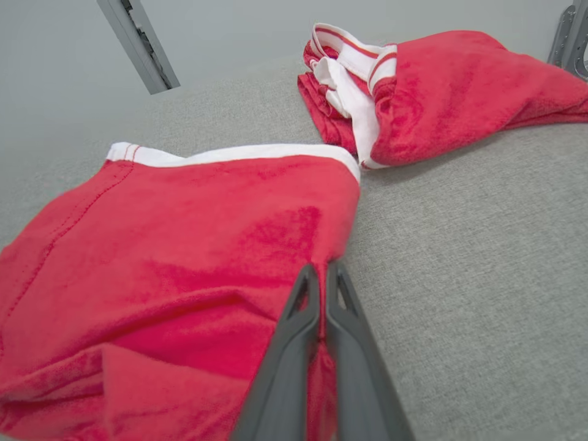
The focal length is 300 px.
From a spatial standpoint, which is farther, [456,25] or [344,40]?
[456,25]

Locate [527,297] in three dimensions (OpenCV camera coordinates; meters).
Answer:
(0.097, 0.032, 0.119)

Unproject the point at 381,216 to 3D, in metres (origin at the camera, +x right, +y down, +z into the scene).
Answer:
(0.048, -0.002, 0.166)

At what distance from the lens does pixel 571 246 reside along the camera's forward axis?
12.9 centimetres

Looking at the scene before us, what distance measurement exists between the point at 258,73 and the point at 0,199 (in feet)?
0.87

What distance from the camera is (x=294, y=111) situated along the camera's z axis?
26.4 centimetres

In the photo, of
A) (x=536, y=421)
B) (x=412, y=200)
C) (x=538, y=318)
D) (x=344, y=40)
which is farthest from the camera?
(x=344, y=40)

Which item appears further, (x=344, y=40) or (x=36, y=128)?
(x=36, y=128)

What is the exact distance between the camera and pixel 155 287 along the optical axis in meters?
0.12

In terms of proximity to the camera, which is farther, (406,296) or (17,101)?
(17,101)

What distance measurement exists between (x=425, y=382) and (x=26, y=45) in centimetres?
76.8

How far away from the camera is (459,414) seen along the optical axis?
0.10m

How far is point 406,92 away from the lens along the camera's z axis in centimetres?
19.0

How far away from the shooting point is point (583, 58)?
758mm

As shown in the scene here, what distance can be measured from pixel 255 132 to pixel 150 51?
0.49 meters

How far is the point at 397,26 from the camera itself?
631 millimetres

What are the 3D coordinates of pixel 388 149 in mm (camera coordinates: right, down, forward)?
(53, -40, 170)

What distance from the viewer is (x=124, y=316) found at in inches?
4.44

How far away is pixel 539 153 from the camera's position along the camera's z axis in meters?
0.17

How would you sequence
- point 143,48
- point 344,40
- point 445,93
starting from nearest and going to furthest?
point 445,93, point 344,40, point 143,48

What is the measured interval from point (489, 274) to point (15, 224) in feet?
1.02

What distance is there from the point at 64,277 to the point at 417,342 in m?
0.15

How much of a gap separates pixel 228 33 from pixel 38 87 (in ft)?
1.22
